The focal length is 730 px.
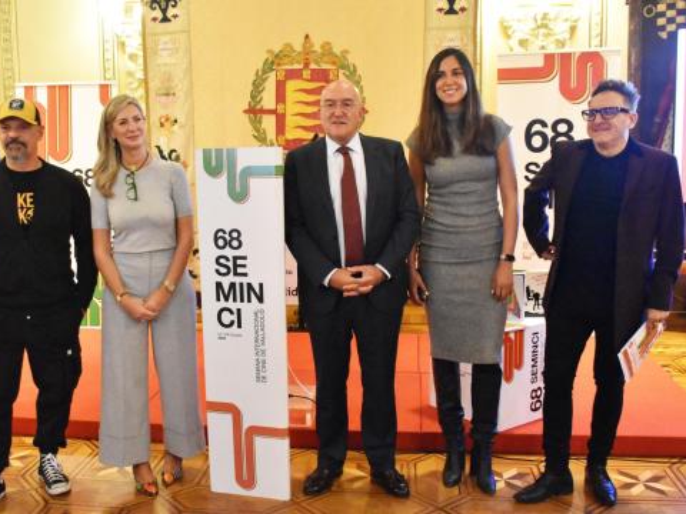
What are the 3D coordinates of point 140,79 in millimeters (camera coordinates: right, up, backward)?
(-1592, 1402, -5637)

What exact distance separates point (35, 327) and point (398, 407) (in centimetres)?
178

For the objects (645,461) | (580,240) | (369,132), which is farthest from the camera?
(369,132)

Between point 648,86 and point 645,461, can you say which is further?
point 648,86

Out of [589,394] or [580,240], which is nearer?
[580,240]

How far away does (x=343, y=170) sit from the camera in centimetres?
270

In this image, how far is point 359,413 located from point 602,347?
1274 mm

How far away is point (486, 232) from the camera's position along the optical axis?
9.09 feet

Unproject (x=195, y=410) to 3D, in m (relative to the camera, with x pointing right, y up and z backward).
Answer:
(-0.60, -0.62, -2.90)

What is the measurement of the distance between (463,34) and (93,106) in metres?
2.43

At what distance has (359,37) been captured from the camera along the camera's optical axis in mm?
4935

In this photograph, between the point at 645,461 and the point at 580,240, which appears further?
the point at 645,461

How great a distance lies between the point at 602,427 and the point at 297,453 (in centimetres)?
132

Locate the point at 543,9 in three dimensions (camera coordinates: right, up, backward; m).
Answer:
(1.45, 1.80, -5.37)

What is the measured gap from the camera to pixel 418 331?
5.19 m

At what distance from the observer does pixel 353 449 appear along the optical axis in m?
3.37

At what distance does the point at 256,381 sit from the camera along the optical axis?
8.89 feet

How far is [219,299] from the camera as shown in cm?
272

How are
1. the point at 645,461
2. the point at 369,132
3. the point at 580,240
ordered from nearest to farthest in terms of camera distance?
1. the point at 580,240
2. the point at 645,461
3. the point at 369,132

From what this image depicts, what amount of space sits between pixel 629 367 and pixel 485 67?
11.1 ft

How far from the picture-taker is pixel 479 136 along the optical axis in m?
2.71

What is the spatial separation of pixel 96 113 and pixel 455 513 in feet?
10.3

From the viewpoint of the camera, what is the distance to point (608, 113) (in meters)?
2.52
